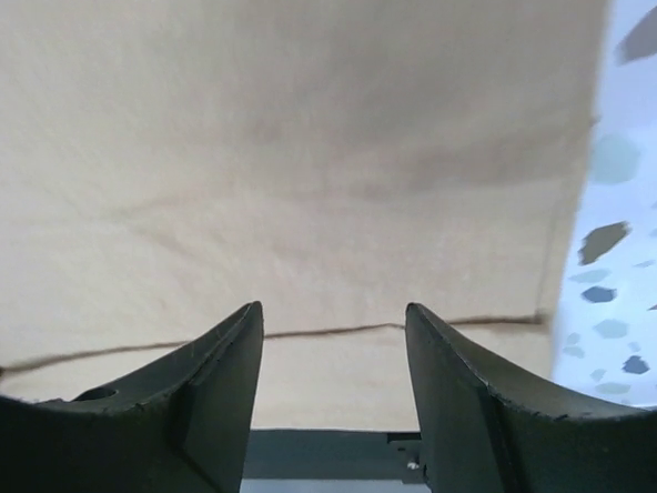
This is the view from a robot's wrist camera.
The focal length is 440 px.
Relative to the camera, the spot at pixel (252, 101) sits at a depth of 6.5 in.
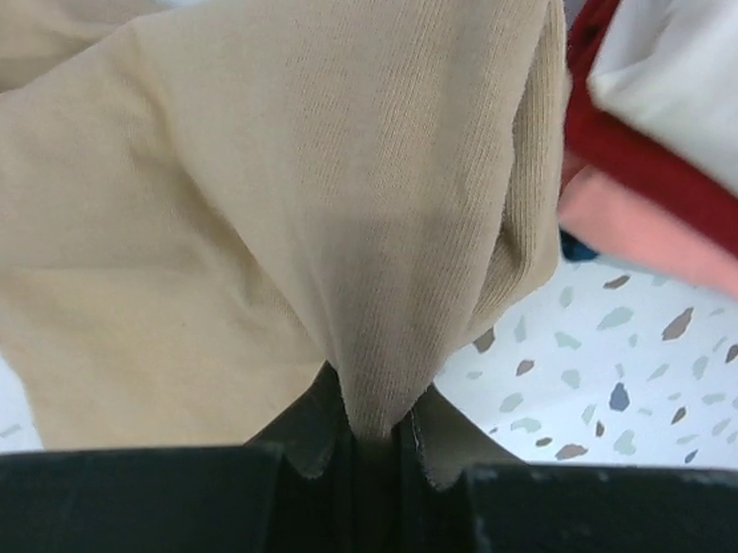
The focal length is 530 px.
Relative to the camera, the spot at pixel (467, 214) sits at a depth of 3.5 in.
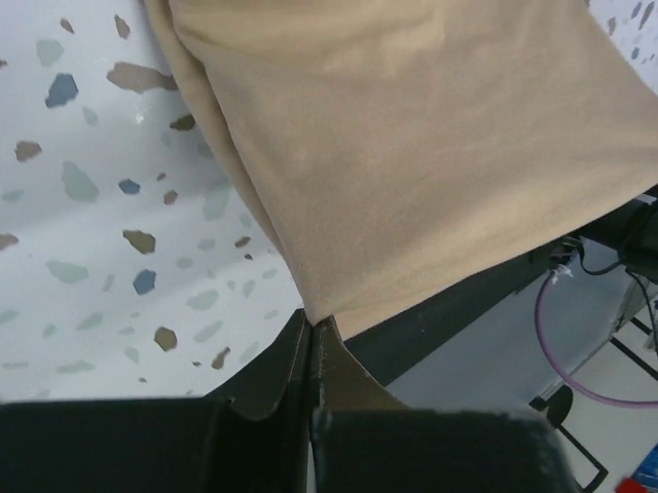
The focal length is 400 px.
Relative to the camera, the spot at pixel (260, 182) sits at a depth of 6.4 in.
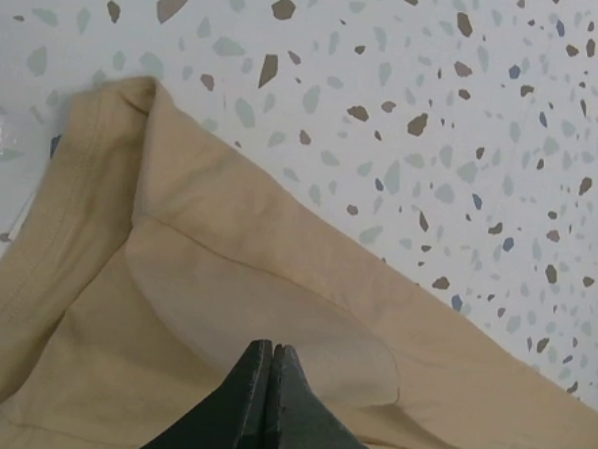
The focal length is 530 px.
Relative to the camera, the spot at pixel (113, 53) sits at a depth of 12.8 in.
